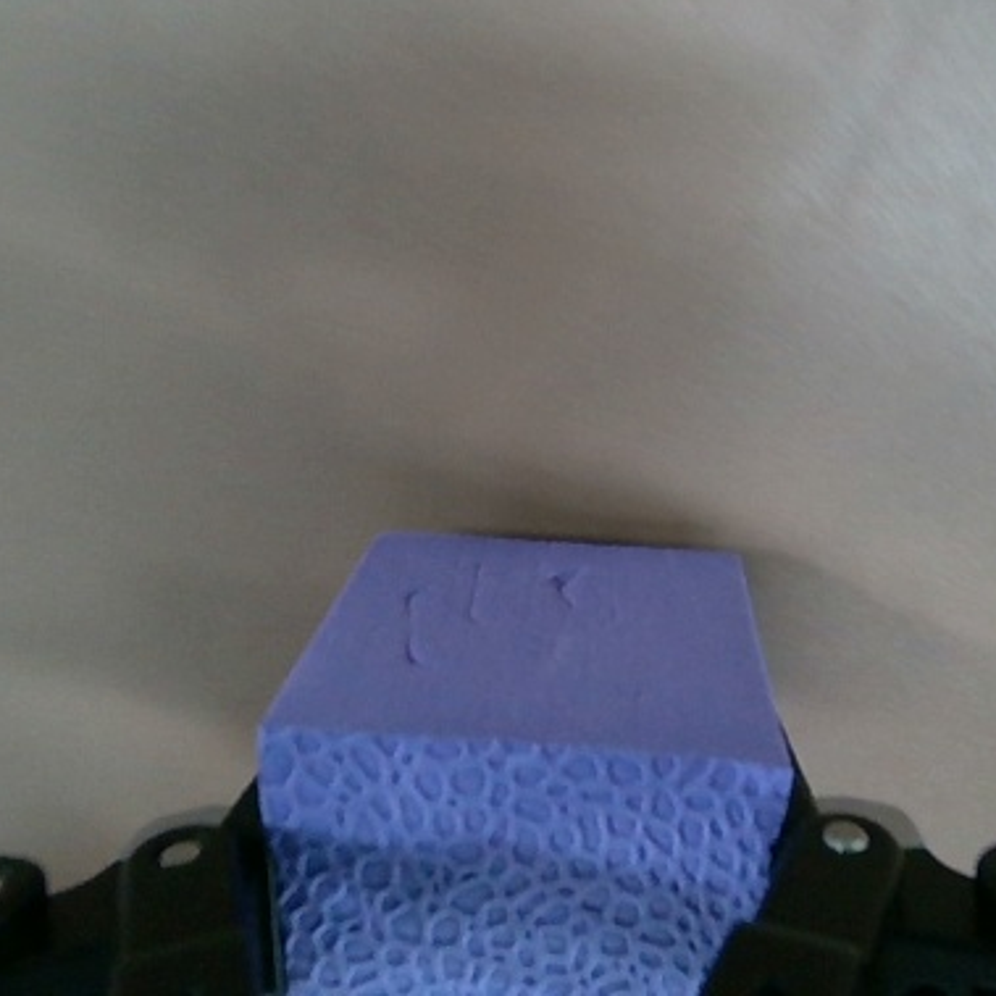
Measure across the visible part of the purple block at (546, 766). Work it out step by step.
Real size ≈ 5.9 cm
Endpoints: (261, 766), (789, 766)
Size in pixels = 789 − 261 = 528 px
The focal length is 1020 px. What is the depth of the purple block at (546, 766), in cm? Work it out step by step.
Depth = focal length × real size / size in pixels = 1020 × 5.9 / 528 = 11.4 cm
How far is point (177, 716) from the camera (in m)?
0.196
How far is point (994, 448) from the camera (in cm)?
17.4
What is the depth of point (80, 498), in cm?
18.7
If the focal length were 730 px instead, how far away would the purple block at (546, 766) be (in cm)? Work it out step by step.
Depth = focal length × real size / size in pixels = 730 × 5.9 / 528 = 8.2 cm
